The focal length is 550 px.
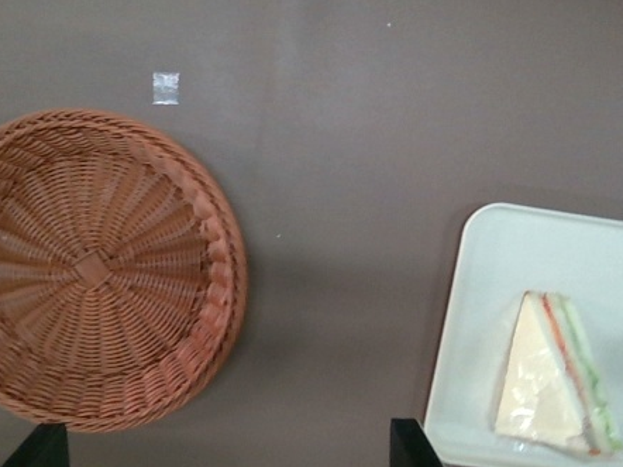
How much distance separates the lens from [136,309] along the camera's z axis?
521 mm

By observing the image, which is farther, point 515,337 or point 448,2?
point 515,337

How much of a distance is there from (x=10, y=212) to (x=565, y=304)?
0.55 m

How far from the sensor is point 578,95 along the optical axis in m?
0.53

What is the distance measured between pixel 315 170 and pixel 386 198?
0.245ft

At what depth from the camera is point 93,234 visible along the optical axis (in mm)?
510

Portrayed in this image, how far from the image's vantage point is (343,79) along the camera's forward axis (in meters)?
0.52

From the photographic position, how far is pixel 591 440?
0.57 metres

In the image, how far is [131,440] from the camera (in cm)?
55.1

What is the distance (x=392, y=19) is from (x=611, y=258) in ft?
1.03

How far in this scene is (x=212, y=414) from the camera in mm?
552

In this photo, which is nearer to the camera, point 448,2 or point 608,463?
point 448,2

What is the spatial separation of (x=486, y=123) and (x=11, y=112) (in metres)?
0.46

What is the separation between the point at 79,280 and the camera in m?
0.51

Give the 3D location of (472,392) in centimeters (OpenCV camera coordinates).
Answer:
(16.0, 15.9, 56.3)

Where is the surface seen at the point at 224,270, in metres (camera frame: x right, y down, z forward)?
(-0.078, 0.033, 0.485)

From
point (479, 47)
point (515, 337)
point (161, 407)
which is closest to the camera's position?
point (161, 407)
